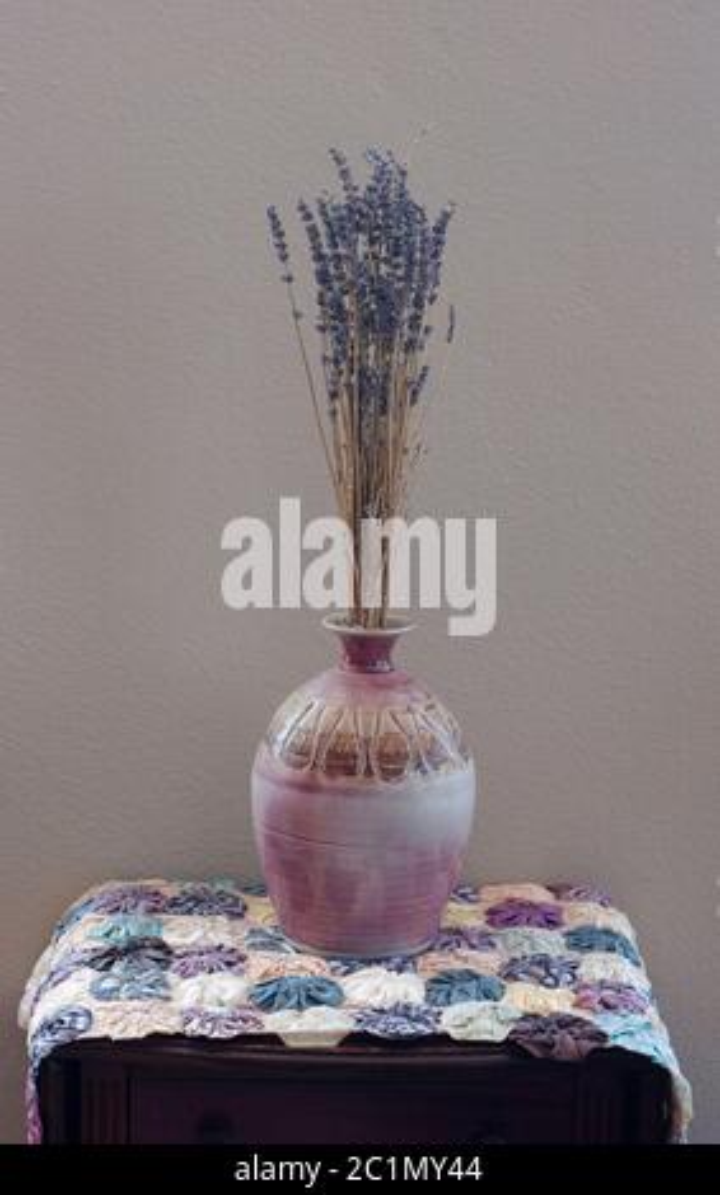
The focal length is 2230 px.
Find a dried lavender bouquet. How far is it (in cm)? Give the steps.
Position in the image: (370, 344)
Endpoints: (370, 151), (370, 624)
Apparent size = 624 − 151 = 473 px
Actual size ≈ 31.7 cm
Depth = focal length × actual size / apparent size = 2230 × 31.7 / 473 = 149.5 cm
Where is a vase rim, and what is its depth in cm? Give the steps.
Position in the image: (367, 631)
Endpoints: (324, 626), (413, 629)
Apparent size = √((413 − 324)² + (629 − 626)²) = 89 px
Actual size ≈ 6.2 cm
Depth = focal length × actual size / apparent size = 2230 × 6.2 / 89 = 155.3 cm
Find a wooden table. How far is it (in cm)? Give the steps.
Position in the image: (347, 1094)
Endpoints: (41, 1089), (667, 1099)
Apparent size = √((667 − 41)² + (1099 − 1089)²) = 626 px
Actual size ≈ 40.8 cm
Depth = focal length × actual size / apparent size = 2230 × 40.8 / 626 = 145.3 cm
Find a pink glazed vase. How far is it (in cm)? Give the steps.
Position in the image: (362, 804)
Endpoints: (357, 957), (367, 631)
Apparent size = √((367 − 357)² + (957 − 631)²) = 326 px
Actual size ≈ 22.1 cm
Depth = focal length × actual size / apparent size = 2230 × 22.1 / 326 = 151.2 cm
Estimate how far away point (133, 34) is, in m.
1.631
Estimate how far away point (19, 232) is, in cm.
164.6
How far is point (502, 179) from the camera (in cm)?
164.6
